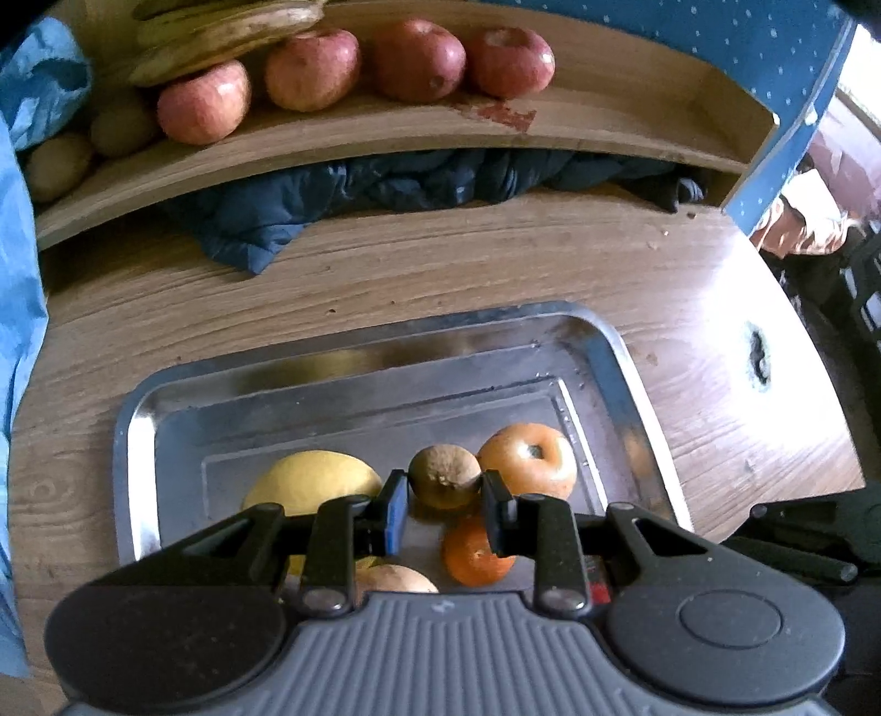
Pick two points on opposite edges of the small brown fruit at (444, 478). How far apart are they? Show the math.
True size ≈ 2.5 cm
Opposite edges: (444, 444), (444, 511)
Apparent size = 511 − 444 = 67 px
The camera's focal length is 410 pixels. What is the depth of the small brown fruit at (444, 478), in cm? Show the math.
Depth = focal length × true size ÷ apparent size = 410 × 2.5 ÷ 67 = 15.3 cm
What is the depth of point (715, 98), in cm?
29.1
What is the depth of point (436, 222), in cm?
27.9
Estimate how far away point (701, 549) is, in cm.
6.6
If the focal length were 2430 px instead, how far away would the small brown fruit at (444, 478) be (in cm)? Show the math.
Depth = focal length × true size ÷ apparent size = 2430 × 2.5 ÷ 67 = 90.7 cm
